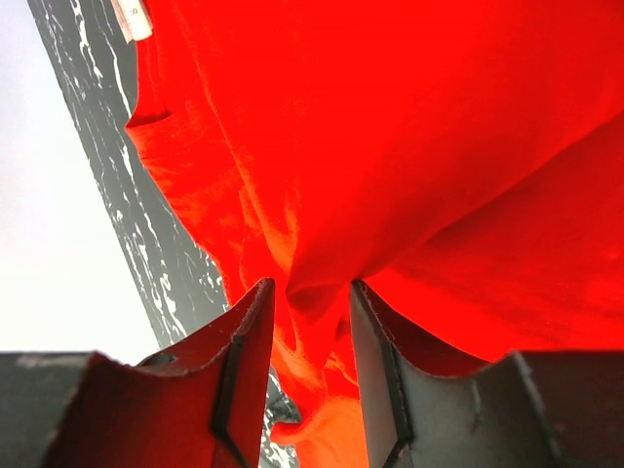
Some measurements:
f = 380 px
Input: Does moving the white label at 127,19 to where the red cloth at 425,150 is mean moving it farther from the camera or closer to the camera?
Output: closer
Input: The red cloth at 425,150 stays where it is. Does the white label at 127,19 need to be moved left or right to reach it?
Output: right
